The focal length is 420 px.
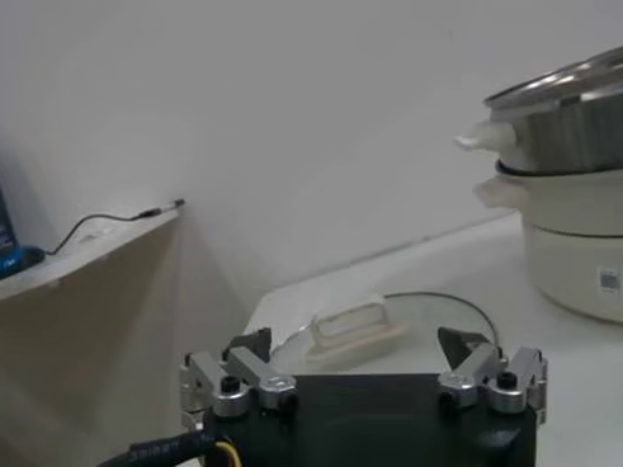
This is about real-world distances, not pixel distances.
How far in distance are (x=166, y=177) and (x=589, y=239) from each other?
675mm

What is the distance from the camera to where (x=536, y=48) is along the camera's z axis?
2.135 feet

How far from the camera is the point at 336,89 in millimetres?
705

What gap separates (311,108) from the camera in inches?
28.25

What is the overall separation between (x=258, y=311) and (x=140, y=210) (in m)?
0.304

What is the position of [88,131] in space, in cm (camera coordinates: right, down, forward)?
(-40.4, -18.5, 77.6)

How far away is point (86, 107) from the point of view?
766 millimetres

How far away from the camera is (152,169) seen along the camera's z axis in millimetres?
780

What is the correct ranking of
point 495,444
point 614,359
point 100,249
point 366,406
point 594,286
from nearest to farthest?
point 495,444 → point 366,406 → point 614,359 → point 594,286 → point 100,249

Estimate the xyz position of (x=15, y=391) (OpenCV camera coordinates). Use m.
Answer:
(-0.656, 0.351, 0.947)

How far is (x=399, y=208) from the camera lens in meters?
0.744

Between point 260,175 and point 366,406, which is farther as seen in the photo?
point 260,175

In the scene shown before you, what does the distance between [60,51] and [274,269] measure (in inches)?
21.03

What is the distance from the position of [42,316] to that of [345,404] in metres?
0.939

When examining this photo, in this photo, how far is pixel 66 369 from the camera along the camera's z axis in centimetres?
91.6

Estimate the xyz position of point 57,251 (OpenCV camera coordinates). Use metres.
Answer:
(-0.402, 0.029, 0.678)

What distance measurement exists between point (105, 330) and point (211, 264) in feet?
0.920

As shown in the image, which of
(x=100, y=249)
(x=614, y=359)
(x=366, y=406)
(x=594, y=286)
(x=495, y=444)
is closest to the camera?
(x=495, y=444)

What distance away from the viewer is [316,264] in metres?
0.790

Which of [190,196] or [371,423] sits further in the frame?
[190,196]

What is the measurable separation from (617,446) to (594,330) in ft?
0.423

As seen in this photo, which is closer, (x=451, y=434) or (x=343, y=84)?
(x=451, y=434)

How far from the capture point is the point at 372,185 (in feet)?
2.425
